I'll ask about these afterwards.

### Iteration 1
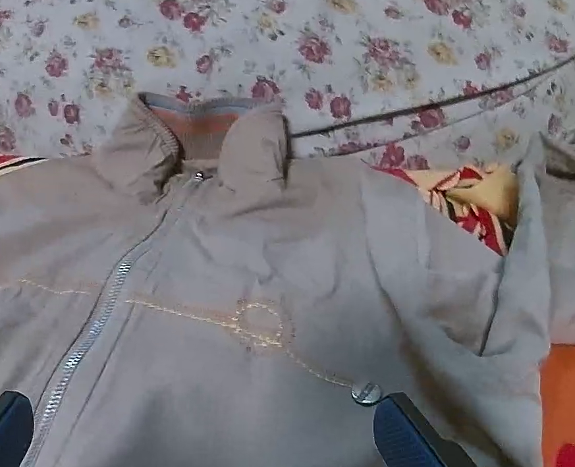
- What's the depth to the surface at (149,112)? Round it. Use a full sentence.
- In camera coordinates, the surface at (149,112) has a depth of 0.34 m.
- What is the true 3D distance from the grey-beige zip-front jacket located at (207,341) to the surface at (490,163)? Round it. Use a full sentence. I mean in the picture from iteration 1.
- The Euclidean distance from the grey-beige zip-front jacket located at (207,341) to the surface at (490,163) measures 0.32 m.
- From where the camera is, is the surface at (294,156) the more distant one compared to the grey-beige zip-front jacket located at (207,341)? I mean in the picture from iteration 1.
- Yes

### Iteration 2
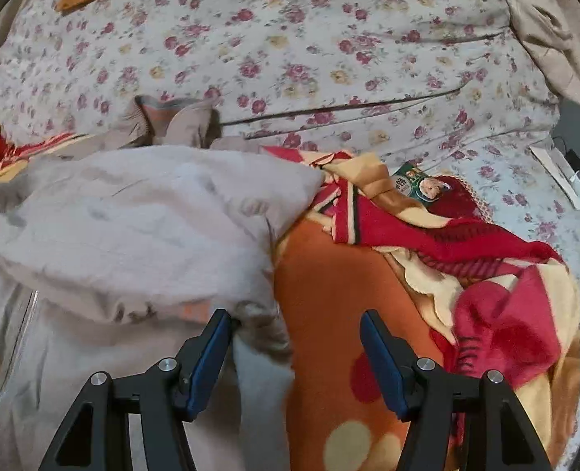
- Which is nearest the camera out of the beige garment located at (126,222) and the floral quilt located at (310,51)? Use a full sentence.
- Of the beige garment located at (126,222) and the floral quilt located at (310,51), nearest the camera position is the beige garment.
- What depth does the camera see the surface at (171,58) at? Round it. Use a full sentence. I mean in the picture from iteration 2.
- The z-distance from the camera to the surface at (171,58) is 0.27 m.

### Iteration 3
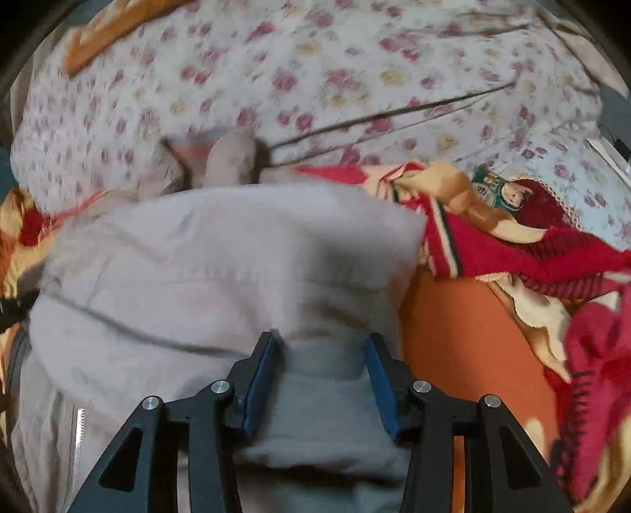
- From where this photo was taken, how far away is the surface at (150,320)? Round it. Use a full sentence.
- The z-distance from the camera to the surface at (150,320) is 0.11 m.
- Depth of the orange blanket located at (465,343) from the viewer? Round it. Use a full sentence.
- In this image, the depth of the orange blanket located at (465,343) is roughly 0.13 m.
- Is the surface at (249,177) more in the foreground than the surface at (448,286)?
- No
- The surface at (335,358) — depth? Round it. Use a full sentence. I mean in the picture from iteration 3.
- Measured from the camera, the surface at (335,358) is 0.10 m away.

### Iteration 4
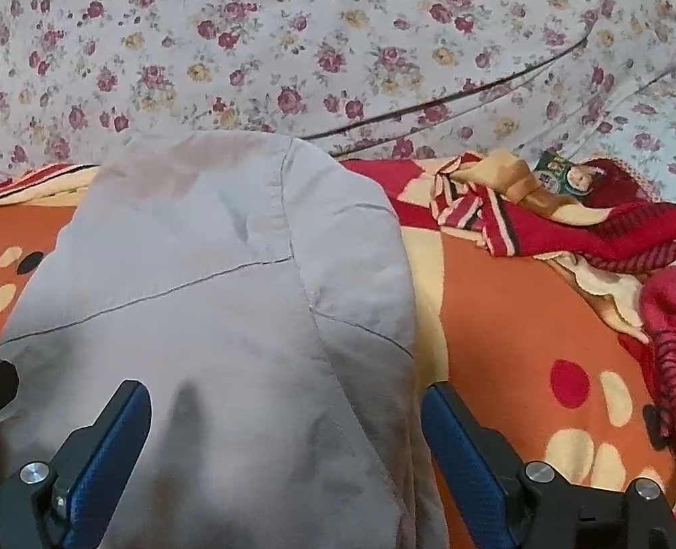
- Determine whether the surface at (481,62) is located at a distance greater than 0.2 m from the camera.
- Yes
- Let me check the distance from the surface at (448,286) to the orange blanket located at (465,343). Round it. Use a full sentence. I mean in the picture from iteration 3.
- As the crow flies, the surface at (448,286) to the orange blanket located at (465,343) is 0.04 m.
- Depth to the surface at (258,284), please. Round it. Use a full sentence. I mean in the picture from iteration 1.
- The distance from the camera to the surface at (258,284) is 0.23 m.
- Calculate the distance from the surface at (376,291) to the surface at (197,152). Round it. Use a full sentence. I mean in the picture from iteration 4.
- In the real scene, the surface at (376,291) and the surface at (197,152) are separated by 0.14 m, point to point.
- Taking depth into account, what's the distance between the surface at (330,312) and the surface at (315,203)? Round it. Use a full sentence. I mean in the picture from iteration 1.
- The vector from the surface at (330,312) to the surface at (315,203) has a length of 0.10 m.
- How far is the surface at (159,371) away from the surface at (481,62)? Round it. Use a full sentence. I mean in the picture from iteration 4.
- The 3D distance between the surface at (159,371) and the surface at (481,62) comes to 0.42 m.
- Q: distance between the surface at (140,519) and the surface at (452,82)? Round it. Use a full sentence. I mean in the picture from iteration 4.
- A string stretched from the surface at (140,519) to the surface at (452,82) would measure 0.44 m.
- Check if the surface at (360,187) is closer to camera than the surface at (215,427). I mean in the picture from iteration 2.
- No
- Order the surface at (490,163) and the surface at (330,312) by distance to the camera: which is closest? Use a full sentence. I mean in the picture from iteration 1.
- Looking at the surface at (490,163) and the surface at (330,312), what sits nearer the lens is the surface at (330,312).
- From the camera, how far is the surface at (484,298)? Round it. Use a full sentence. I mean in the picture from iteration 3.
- In camera coordinates, the surface at (484,298) has a depth of 0.14 m.
